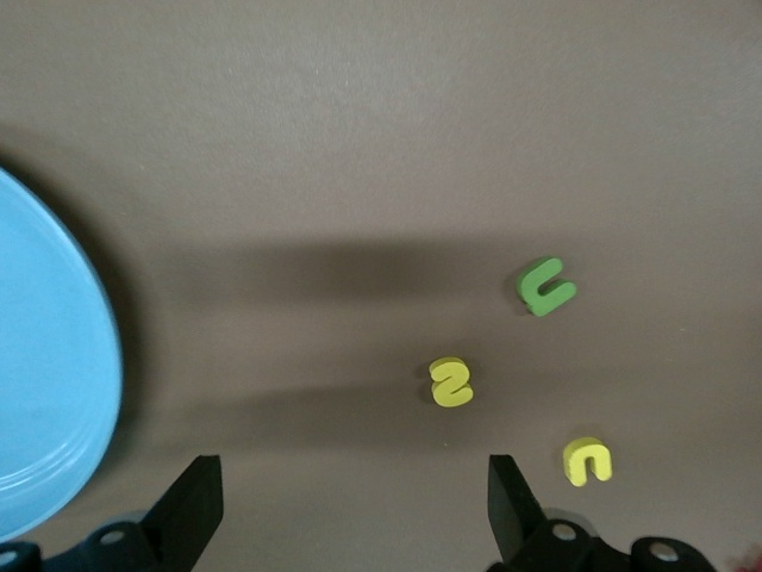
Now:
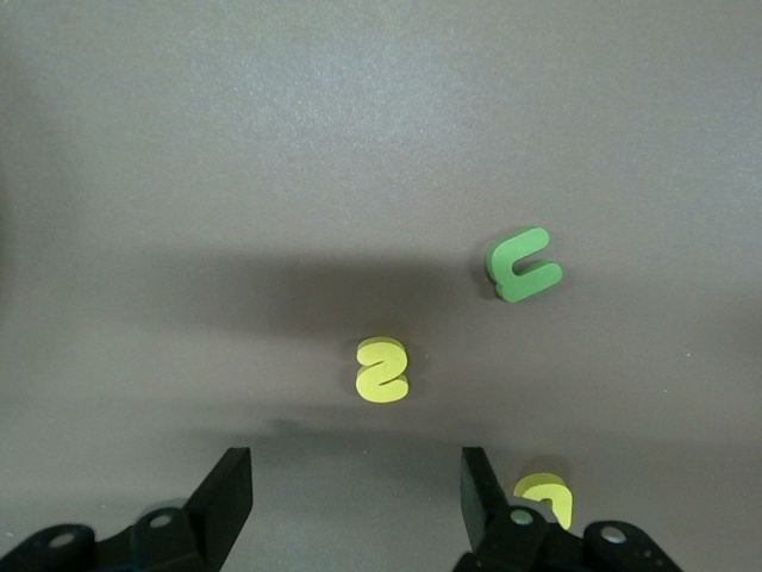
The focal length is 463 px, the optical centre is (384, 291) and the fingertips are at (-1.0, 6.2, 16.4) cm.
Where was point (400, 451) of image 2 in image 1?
[473, 440]
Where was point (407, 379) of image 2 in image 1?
[471, 386]
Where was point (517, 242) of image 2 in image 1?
[539, 271]
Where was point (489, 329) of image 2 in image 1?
[526, 338]
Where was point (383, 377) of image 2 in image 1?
[453, 387]
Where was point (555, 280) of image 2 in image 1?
[571, 295]
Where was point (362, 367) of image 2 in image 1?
[435, 383]
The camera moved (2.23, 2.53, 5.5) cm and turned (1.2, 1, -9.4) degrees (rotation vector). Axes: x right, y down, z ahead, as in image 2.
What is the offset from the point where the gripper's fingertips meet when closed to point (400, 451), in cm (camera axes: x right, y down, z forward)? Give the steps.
Match in image 1: (473, 440)
Lens distortion: small
Without the rotation = (473, 440) rotated by (-1.2, -1, 9.4) degrees = (439, 462)
Disparity in x = 439 - 400 = 39 px
Pixels from centre = 439 - 384 = 55 px
Depth = (focal length * move right - pixels from centre * move ahead) / disparity = (463 * 2.23 - 55 * 5.5) / 39 = (1032.49 - 302.5) / 39 = 729.99 / 39 = 18.7 cm
Right of the camera = (x - centre x) * depth / focal length = (400 - 384) * 18.7 / 463 = 0.6 cm
Down from the camera = (y - centre y) * depth / focal length = (451 - 291) * 18.7 / 463 = 6.5 cm
From the fingertips = (right, down, depth) - fingertips = (0.6, 6.5, 18.7) - (-1.0, 6.2, 16.4) = (1.6, 0.3, 2.3) cm
Would the fingertips close on that exact spot? no
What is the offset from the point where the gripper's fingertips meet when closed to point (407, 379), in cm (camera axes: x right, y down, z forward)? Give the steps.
Match in image 1: (471, 386)
Lens distortion: small
Without the rotation = (471, 386) rotated by (-1.2, -1, 9.4) degrees = (446, 408)
Disparity in x = 446 - 407 = 39 px
Pixels from centre = 446 - 384 = 62 px
Depth = (focal length * move right - pixels from centre * move ahead) / disparity = (463 * 2.23 - 62 * 5.5) / 39 = (1032.49 - 341) / 39 = 691.49 / 39 = 17.7 cm
Right of the camera = (x - centre x) * depth / focal length = (407 - 384) * 17.7 / 463 = 0.9 cm
Down from the camera = (y - centre y) * depth / focal length = (379 - 291) * 17.7 / 463 = 3.4 cm
From the fingertips = (right, down, depth) - fingertips = (0.9, 3.4, 17.7) - (-1.0, 6.2, 16.4) = (1.9, -2.8, 1.3) cm
Would the fingertips close on that exact spot? no
